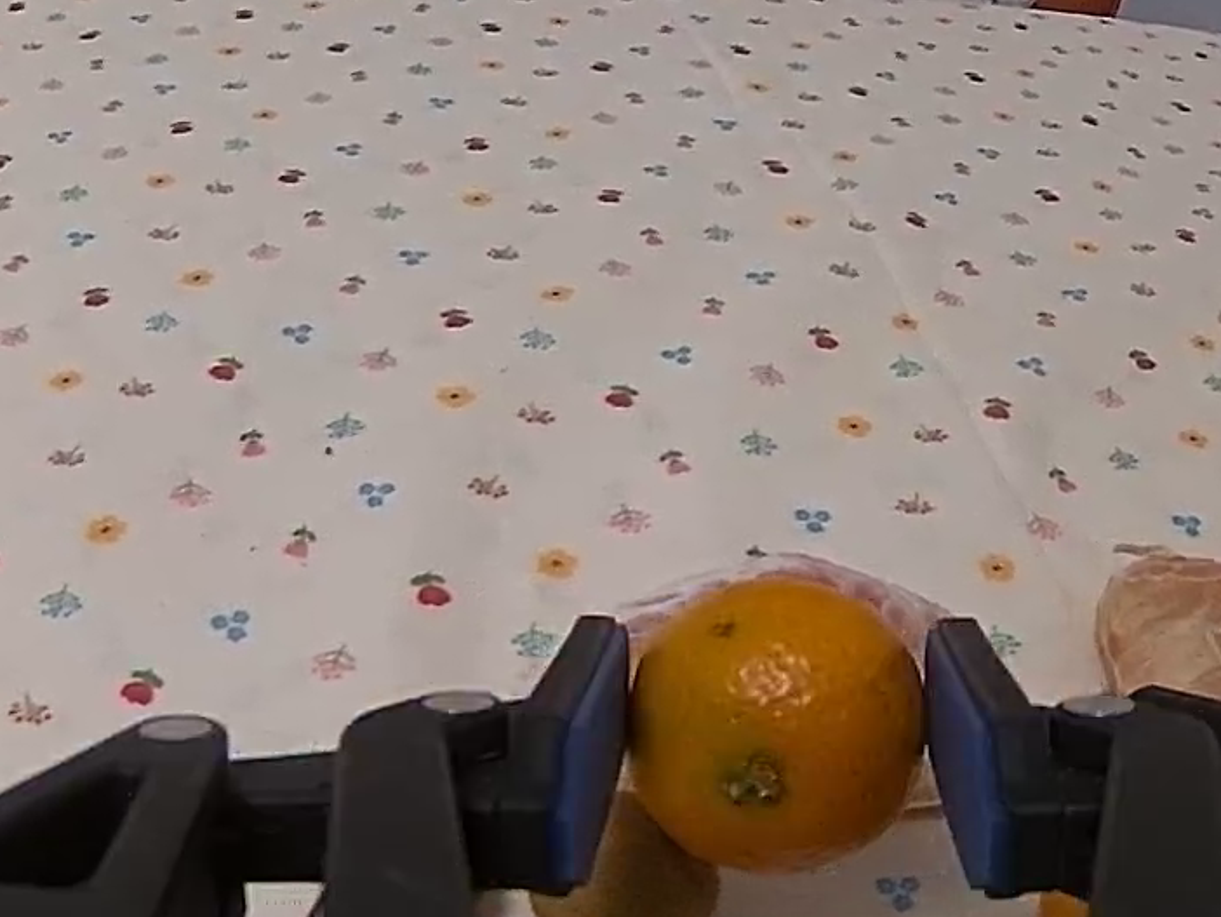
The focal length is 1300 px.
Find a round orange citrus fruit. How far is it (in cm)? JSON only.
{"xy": [773, 745], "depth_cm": 13.5}
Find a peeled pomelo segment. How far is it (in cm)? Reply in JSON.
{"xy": [1178, 620], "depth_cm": 23.0}
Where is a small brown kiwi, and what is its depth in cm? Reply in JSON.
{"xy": [646, 902], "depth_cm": 16.9}
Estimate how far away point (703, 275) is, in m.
0.333
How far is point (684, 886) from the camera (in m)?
0.172
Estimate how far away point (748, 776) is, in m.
0.135
